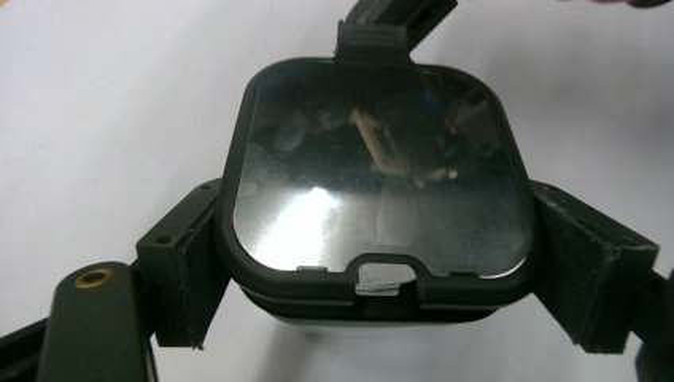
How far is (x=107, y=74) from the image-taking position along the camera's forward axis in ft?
0.684

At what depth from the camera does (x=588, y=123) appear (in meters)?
0.205

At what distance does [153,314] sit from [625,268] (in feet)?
0.305

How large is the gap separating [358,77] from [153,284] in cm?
7.2

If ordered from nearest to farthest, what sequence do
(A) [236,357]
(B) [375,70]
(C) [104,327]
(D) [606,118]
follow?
(C) [104,327]
(B) [375,70]
(A) [236,357]
(D) [606,118]

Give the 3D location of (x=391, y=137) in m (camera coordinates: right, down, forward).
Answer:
(0.014, -0.014, 0.088)

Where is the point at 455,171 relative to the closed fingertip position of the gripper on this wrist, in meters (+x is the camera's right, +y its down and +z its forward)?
(0.019, -0.007, -0.027)

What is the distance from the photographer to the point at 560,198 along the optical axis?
3.37 inches

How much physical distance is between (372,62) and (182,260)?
7.4cm

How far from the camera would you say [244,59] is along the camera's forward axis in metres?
0.217

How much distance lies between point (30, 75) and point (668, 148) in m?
0.379

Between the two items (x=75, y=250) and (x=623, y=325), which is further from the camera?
(x=75, y=250)

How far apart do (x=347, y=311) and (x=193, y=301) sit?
33mm

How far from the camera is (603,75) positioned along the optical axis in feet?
0.721

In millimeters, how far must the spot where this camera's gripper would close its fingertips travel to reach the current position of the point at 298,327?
78

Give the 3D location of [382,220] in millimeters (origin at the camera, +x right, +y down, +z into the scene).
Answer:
(10, 6, 77)

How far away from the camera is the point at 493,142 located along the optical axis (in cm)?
8.9

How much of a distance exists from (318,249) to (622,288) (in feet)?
0.201

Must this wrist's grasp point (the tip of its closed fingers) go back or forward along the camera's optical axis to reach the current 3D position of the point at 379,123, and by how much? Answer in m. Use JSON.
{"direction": "back", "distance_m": 0.022}

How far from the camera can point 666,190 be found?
18.9 centimetres

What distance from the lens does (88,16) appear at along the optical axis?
22.6 centimetres

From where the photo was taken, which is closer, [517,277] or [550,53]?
[517,277]

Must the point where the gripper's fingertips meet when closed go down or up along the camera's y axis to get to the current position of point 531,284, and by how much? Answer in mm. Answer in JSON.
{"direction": "down", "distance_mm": 18}

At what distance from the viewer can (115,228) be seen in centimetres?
17.0

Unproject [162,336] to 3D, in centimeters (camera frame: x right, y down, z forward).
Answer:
(-3.7, 3.1, 7.2)

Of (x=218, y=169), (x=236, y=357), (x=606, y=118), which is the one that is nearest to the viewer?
(x=236, y=357)

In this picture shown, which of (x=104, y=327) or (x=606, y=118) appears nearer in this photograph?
(x=104, y=327)
